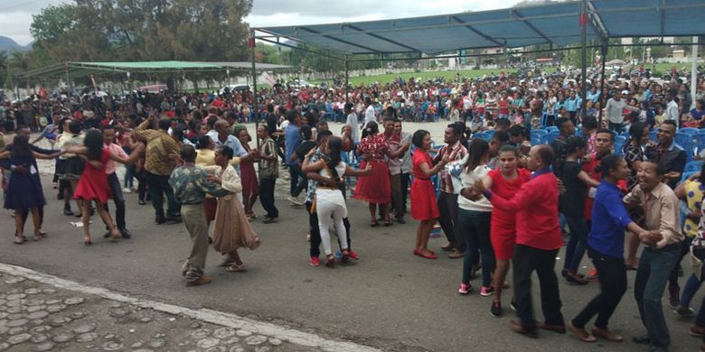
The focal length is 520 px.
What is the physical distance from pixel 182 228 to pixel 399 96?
64.2ft

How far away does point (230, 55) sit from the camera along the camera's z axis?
3466 centimetres

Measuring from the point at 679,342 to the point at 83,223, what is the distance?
7.04 m

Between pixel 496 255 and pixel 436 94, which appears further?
pixel 436 94

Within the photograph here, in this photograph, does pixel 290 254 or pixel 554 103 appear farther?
pixel 554 103

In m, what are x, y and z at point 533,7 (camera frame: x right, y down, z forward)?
(2.91, -2.70, 8.35)

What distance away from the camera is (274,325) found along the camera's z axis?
4.63 metres

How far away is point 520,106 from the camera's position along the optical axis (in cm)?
1783

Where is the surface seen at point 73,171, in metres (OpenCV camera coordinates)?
(-4.23, -0.08, 7.91)

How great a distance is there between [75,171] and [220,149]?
364 centimetres

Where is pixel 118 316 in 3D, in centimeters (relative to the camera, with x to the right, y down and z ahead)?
(-223, 134, 496)

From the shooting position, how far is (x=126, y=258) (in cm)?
660

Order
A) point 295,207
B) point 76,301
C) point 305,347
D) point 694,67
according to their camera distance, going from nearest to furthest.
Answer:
point 305,347, point 76,301, point 295,207, point 694,67

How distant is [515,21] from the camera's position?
858 centimetres

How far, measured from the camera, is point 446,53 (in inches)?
539

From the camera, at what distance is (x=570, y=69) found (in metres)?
60.6

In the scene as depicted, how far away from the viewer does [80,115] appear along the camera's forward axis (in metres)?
18.9

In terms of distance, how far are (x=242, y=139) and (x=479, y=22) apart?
14.6ft

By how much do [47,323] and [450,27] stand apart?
7945mm

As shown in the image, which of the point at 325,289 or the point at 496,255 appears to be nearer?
the point at 496,255

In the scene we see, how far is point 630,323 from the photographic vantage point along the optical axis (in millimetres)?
4316

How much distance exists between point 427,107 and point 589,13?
618 inches

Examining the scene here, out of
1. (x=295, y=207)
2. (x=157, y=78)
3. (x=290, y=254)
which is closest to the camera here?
(x=290, y=254)
